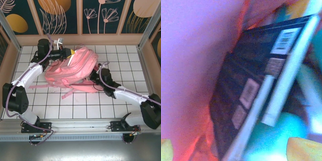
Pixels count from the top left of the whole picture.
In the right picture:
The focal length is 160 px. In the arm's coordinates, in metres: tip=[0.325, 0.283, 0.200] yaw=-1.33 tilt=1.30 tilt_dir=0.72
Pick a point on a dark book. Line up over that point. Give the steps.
Dark book: pixel (252, 94)
Spot straight below the gripper: (309, 155)
Offset right in the image ≈ -0.051 m
Offset up in the image ≈ 0.078 m
Image right, in the arm's axes = (cos(yaw), sin(yaw)) = (cos(-1.33), sin(-1.33)) = (0.238, -0.971)
Image up, in the arm's axes = (-sin(yaw), cos(yaw)) = (0.971, 0.238)
Move = offset right × image right + offset up × image up = -0.051 × (0.238, -0.971) + 0.078 × (0.971, 0.238) = (0.064, 0.068) m
Goal = tip + move = (0.325, 0.283) + (0.064, 0.068) = (0.389, 0.351) m
Length of the move = √(0.064² + 0.068²) = 0.093 m
Already lined up (within 0.02 m)? 0.093 ≥ 0.02, so no
